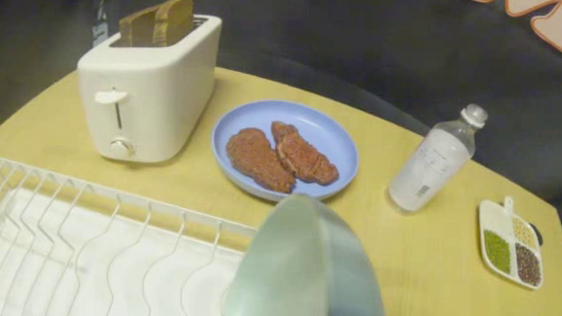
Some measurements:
Q: What's the z-distance of the divided dish at (x=511, y=245) from the camera?
[A] 0.376 m [B] 0.547 m [C] 0.259 m [D] 0.796 m
A: [A] 0.376 m
Q: What's the z-distance of the bottle at (x=431, y=162) from the camera?
[A] 0.336 m [B] 0.156 m [C] 0.072 m
A: [A] 0.336 m
Q: What's the z-distance of the dish rack at (x=66, y=298) from the camera?
[A] 0.232 m [B] 0.128 m
A: [A] 0.232 m
Q: What's the z-distance of the desk at (x=465, y=289) from the camera?
[A] 0.320 m [B] 0.481 m
A: [A] 0.320 m
